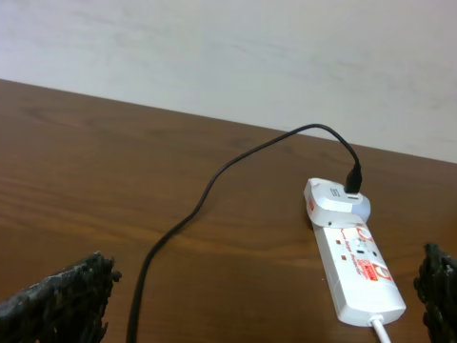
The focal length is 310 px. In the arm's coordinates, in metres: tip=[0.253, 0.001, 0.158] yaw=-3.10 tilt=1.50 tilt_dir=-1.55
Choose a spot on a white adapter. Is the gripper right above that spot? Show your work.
White adapter: at (367, 299)
Where the gripper would land: below the image
Error right in the image ≈ 0.124 m
Error up in the image ≈ 0.120 m
Image right, in the arm's axes = (cos(yaw), sin(yaw)) = (cos(-3.10), sin(-3.10)) = (-0.999, -0.042)
Image up, in the arm's axes = (-sin(yaw), cos(yaw)) = (0.042, -0.999)
Move = error right * image right + error up * image up = 0.124 * (-0.999, -0.042) + 0.120 * (0.042, -0.999) = (-0.119, -0.125) m
Goal = tip + move = (0.253, 0.001) + (-0.119, -0.125) = (0.134, -0.124) m
Distance to move = sqrt((-0.119)^2 + (-0.125)^2) = 0.173 m
Lined up (within 0.02 m)? 0.173 >= 0.02, so no
